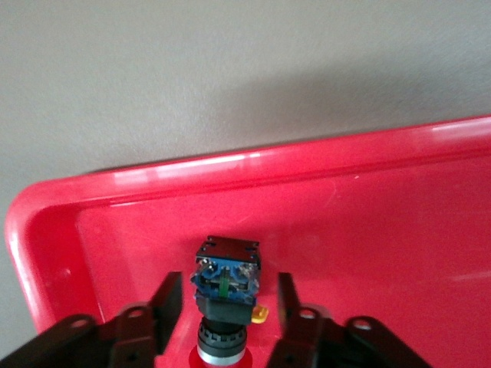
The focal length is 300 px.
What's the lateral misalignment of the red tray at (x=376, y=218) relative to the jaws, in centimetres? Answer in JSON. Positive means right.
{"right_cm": 8.4}
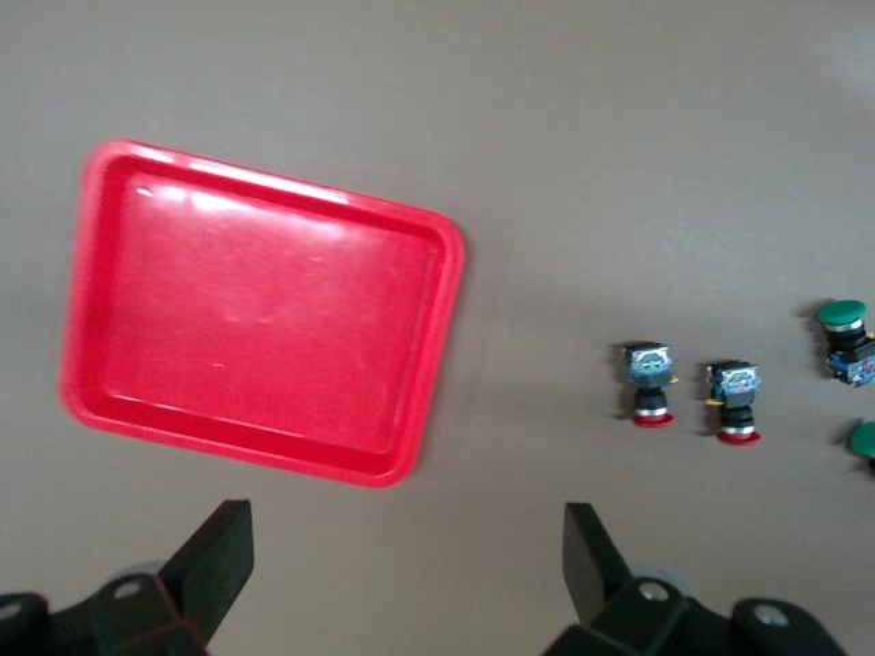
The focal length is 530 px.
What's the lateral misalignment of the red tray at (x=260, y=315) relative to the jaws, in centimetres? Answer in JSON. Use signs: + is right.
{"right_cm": -16.2}
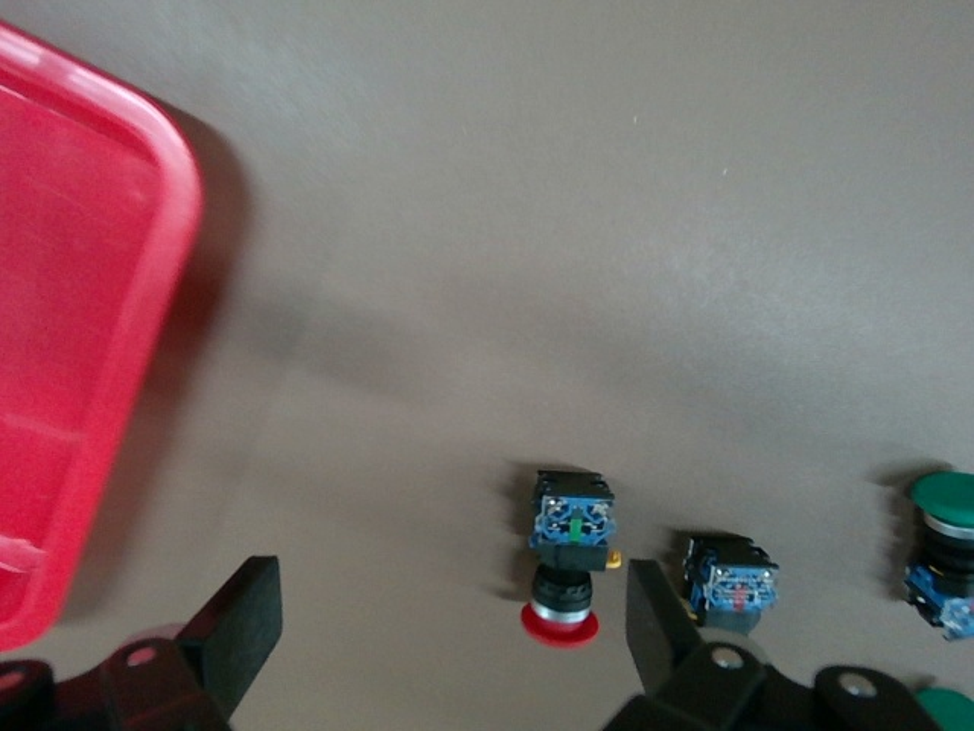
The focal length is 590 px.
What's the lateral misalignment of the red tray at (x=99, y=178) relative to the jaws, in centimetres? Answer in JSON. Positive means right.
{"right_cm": -15.5}
